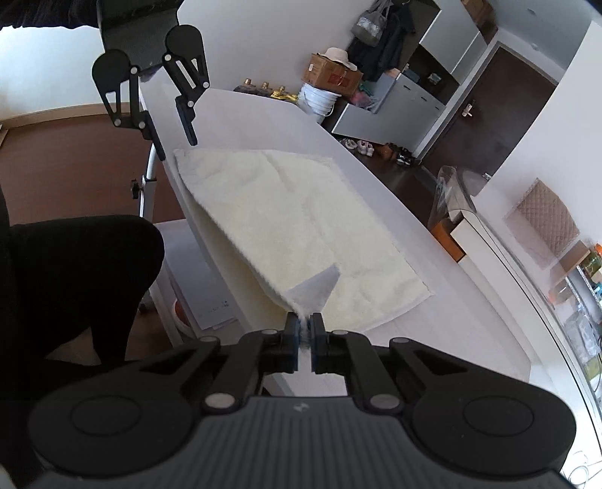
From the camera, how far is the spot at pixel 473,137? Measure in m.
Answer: 2.73 metres.
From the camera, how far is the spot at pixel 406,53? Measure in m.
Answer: 1.90 metres.
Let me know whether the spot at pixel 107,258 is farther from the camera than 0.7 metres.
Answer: No.
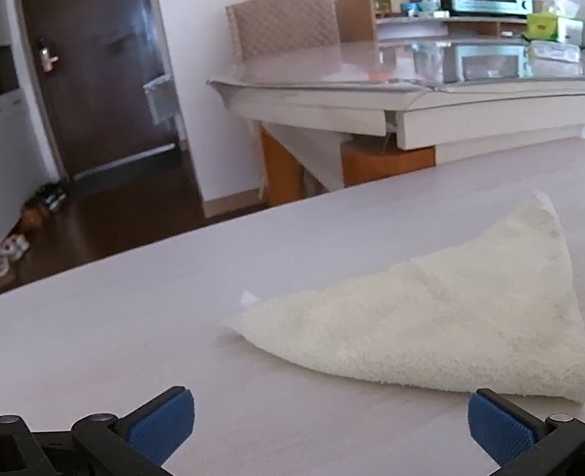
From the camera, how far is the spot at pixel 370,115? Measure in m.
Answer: 0.42 metres.
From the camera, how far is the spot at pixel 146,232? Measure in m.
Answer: 2.03 metres.
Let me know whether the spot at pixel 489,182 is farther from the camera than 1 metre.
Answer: No.
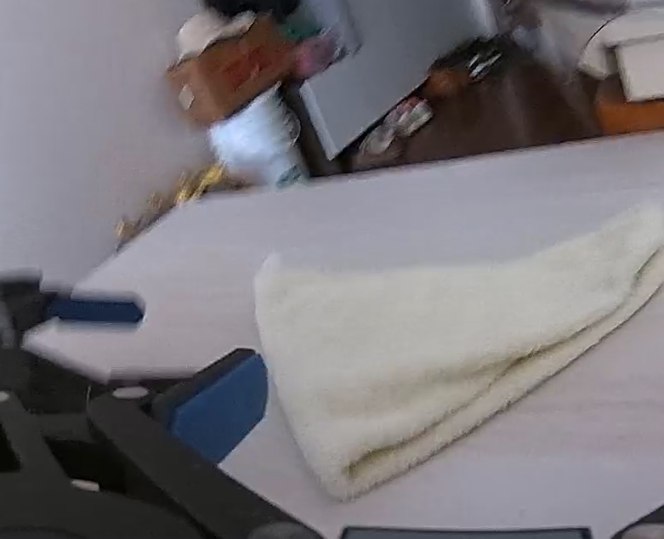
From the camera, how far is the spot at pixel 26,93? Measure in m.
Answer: 1.79 metres.
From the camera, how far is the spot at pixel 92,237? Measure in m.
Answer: 1.99 metres.
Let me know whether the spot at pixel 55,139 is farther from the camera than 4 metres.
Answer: No.
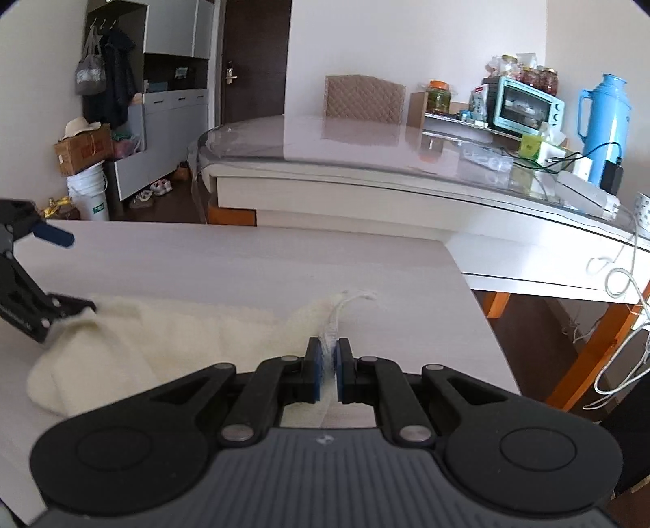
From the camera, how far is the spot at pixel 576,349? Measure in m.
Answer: 1.01 metres.
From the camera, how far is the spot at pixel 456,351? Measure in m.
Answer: 0.22 metres.
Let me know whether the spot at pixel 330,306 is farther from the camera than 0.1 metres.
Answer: Yes.
